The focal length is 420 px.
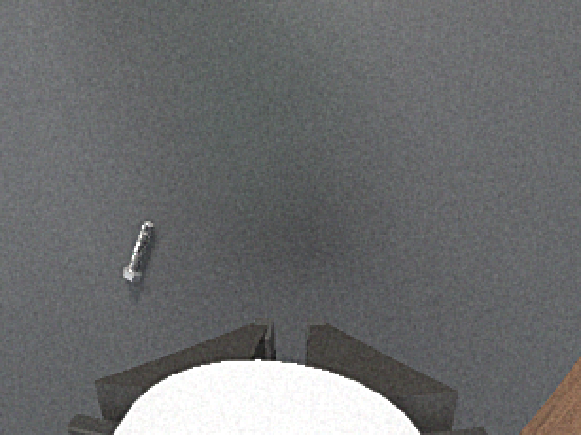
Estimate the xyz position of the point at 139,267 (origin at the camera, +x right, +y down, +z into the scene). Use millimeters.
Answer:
(-69, 23, 184)

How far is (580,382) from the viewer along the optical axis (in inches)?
37.36

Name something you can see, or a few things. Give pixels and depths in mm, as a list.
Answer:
- bolt (139, 254): 180 mm

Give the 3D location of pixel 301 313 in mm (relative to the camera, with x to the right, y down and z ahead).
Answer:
(5, 43, 187)

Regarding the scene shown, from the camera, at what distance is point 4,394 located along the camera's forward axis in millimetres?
213

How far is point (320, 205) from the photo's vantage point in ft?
0.58

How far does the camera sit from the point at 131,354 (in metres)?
0.20

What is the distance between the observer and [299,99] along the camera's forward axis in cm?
16.8

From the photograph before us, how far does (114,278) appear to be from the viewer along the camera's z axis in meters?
0.19

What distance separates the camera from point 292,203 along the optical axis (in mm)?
177

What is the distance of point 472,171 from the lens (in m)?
0.17

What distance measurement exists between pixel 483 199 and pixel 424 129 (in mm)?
41
